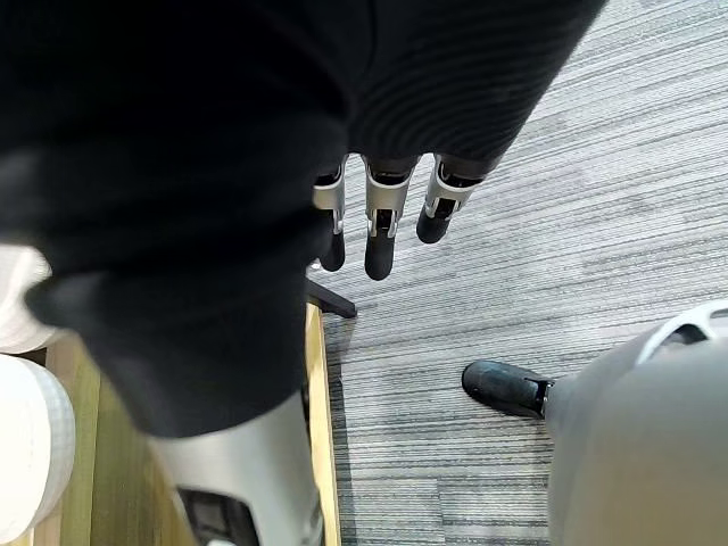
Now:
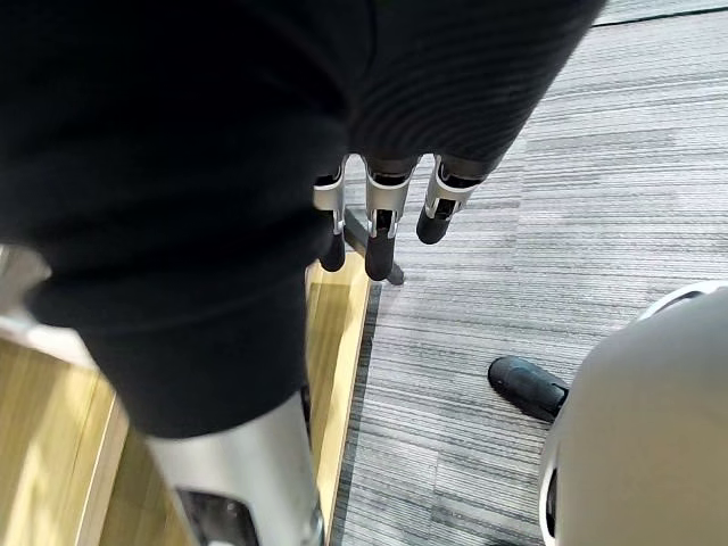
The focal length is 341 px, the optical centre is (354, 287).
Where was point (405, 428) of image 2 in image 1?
[397, 463]
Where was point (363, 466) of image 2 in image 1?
[365, 518]
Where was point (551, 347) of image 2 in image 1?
[512, 341]
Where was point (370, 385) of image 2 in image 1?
[350, 427]
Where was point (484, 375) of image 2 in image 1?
[459, 387]
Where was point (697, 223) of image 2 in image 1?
[607, 192]
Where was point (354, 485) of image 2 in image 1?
[360, 540]
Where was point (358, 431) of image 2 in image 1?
[350, 481]
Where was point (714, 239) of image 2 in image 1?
[626, 202]
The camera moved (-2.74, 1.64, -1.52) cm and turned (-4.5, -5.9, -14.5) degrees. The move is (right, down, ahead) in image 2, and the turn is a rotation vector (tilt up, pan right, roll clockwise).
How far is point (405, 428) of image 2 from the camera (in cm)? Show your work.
In image 1: (397, 463)
Lens distortion: small
With the camera's turn undone = (397, 463) rotated by (4.5, 5.9, 14.5) degrees = (389, 442)
Parallax in x = 389 − 405 = -16 px
Pixels from centre = 389 − 354 = 35 px
Depth = (focal length × move right − pixels from centre × move ahead) / parallax = (341 × (-2.74) − 35 × (-1.52)) / (-16) = (-934.34 − (-53.2)) / (-16) = -881.14 / (-16) = 55.1 cm
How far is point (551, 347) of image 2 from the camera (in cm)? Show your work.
In image 1: (512, 341)
Lens distortion: small
With the camera's turn undone = (512, 341) rotated by (4.5, 5.9, 14.5) degrees = (538, 360)
Parallax in x = 538 − 551 = -13 px
Pixels from centre = 538 − 354 = 184 px
Depth = (focal length × move right − pixels from centre × move ahead) / parallax = (341 × (-2.74) − 184 × (-1.52)) / (-13) = (-934.34 − (-279.68)) / (-13) = -654.66 / (-13) = 50.4 cm
